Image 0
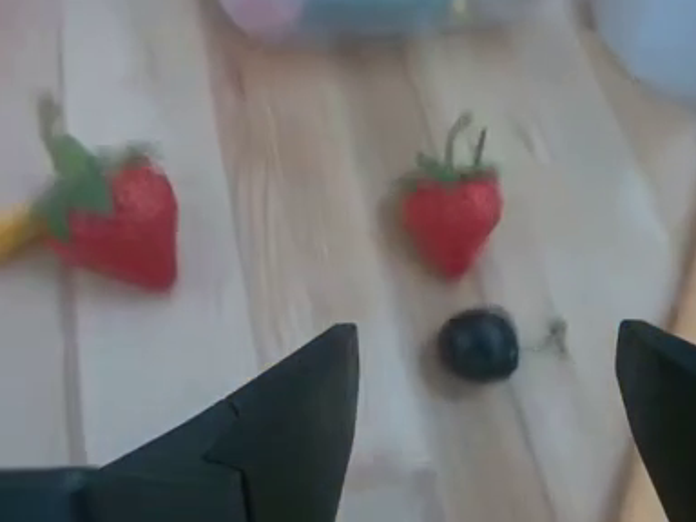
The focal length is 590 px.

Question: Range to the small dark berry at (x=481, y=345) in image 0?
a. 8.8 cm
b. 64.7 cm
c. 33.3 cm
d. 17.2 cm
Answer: d

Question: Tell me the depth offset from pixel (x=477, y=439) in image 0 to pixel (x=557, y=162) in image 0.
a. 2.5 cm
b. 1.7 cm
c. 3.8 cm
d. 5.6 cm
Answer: d

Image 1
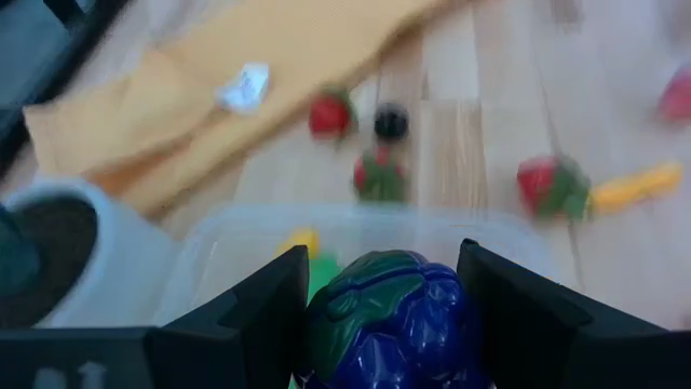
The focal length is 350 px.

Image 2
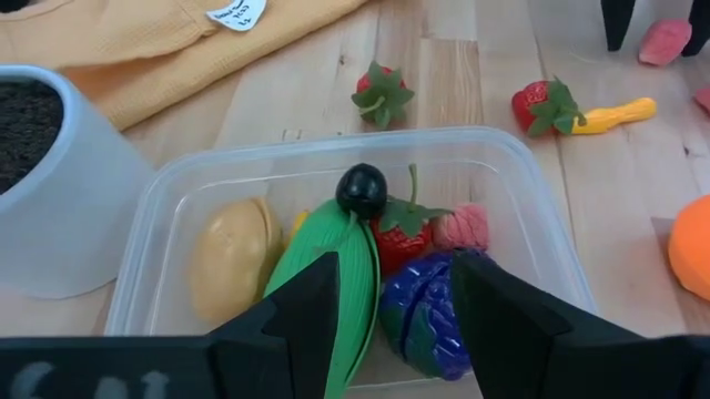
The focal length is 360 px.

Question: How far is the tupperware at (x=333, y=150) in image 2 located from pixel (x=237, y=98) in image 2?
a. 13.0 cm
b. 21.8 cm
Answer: a

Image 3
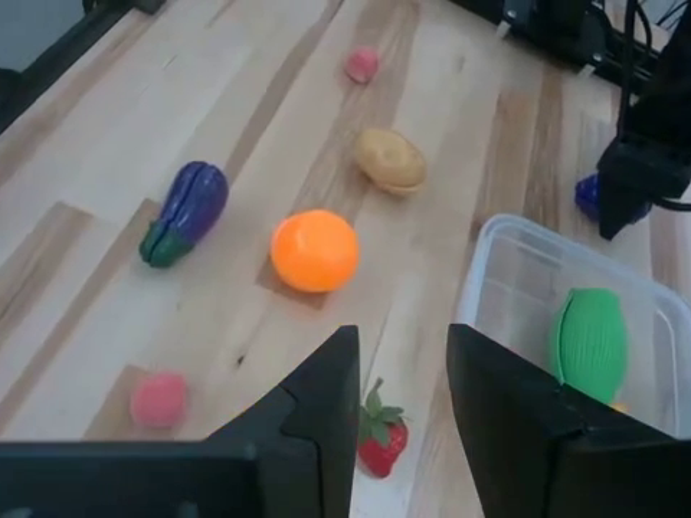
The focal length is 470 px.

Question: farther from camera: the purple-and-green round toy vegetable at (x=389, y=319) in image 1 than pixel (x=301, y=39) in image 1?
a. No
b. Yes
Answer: a

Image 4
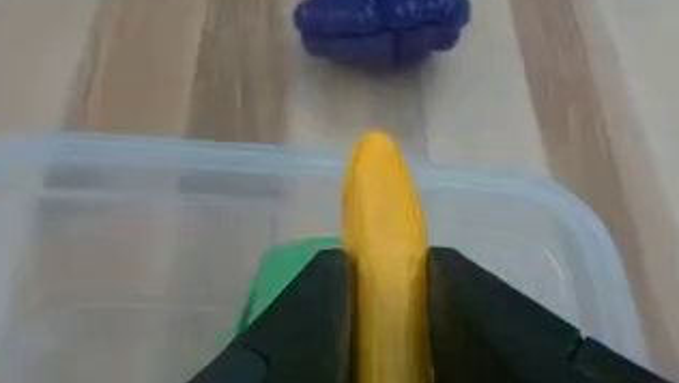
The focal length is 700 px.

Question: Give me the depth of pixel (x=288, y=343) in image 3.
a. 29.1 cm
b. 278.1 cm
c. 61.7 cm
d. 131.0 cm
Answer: a

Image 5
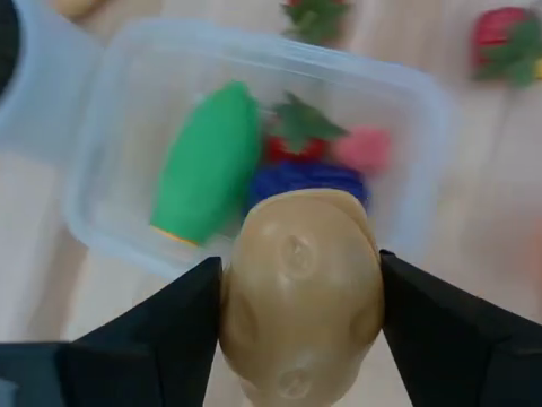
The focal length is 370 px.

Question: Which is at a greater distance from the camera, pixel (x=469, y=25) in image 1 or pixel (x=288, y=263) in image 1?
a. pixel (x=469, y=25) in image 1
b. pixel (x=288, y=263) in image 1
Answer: a

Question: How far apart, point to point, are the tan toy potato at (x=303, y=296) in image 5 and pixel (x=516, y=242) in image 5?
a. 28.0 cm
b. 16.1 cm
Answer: b

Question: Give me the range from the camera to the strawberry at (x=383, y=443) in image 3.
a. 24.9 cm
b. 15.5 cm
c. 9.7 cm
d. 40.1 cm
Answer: a

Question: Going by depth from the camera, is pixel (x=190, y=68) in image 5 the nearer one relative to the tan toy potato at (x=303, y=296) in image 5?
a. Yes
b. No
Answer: b

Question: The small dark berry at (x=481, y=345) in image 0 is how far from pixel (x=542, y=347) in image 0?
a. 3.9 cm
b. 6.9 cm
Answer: a

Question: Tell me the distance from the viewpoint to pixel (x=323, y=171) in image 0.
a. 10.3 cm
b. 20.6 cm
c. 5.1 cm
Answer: b

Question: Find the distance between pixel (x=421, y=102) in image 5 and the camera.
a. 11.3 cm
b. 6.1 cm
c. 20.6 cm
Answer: c

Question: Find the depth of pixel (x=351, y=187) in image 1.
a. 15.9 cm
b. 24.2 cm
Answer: b

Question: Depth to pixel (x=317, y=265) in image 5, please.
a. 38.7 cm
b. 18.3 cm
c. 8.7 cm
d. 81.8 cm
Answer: c

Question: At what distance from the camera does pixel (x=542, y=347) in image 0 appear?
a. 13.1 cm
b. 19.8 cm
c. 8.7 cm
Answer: b

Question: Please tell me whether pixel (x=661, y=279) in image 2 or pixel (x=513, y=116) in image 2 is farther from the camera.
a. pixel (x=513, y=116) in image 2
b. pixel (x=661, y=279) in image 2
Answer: a

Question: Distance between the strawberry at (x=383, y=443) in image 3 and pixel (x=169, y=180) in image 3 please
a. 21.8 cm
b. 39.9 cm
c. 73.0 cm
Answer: a

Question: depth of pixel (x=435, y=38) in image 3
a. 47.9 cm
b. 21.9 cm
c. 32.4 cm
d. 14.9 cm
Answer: a

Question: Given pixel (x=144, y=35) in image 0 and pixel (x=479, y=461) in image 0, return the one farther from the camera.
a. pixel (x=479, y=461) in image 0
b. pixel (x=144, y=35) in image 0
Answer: b

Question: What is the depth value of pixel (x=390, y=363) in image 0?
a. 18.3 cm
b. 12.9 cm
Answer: a

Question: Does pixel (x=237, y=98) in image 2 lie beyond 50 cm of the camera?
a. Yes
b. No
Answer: b

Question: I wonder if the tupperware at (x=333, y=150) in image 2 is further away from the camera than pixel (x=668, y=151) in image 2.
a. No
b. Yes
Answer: a

